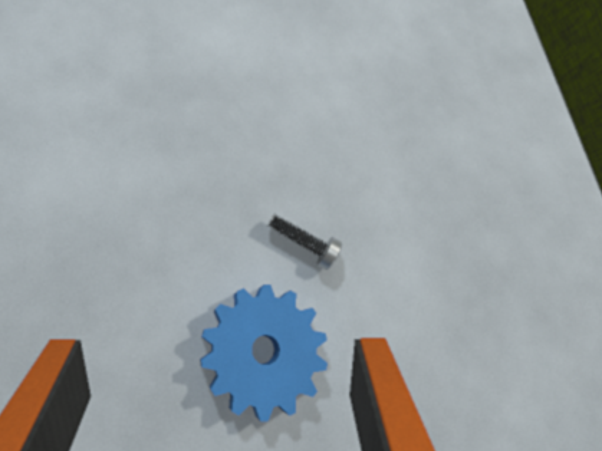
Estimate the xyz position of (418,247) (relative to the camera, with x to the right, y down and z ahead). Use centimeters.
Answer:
(5.8, 1.0, 24.7)

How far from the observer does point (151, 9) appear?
0.797 ft

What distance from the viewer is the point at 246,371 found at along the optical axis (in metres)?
0.200

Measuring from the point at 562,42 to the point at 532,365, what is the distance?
0.604m

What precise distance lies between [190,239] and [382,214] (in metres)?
0.096

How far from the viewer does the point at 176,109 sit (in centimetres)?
23.3

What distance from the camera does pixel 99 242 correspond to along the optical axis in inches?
8.27

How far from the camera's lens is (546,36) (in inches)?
27.93

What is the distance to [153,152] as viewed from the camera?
22.5cm

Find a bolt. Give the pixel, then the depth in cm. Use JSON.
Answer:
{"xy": [308, 242], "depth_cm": 22.3}

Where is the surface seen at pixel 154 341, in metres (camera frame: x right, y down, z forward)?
(-0.063, 0.049, 0.207)

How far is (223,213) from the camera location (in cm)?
22.7

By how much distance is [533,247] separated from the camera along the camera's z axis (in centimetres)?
26.2

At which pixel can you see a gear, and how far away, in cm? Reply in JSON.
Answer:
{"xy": [286, 352], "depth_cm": 20.5}
